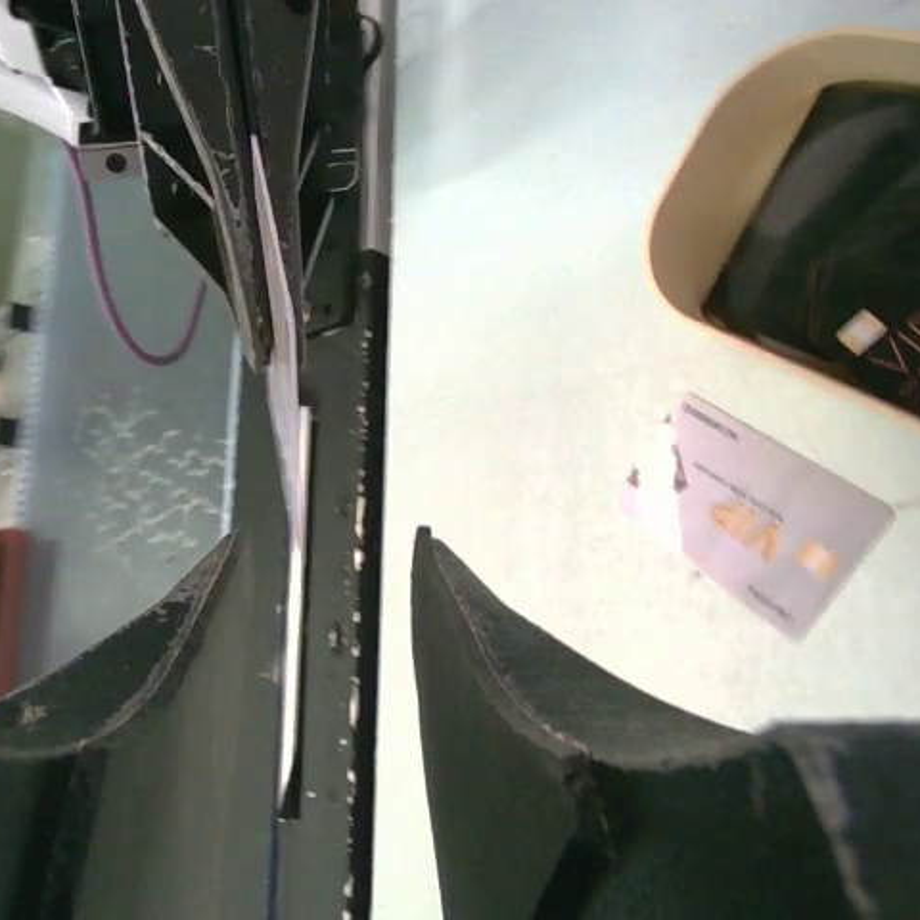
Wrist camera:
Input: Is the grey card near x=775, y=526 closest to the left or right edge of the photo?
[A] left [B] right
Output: B
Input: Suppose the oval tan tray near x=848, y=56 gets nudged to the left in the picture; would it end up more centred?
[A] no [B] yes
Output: B
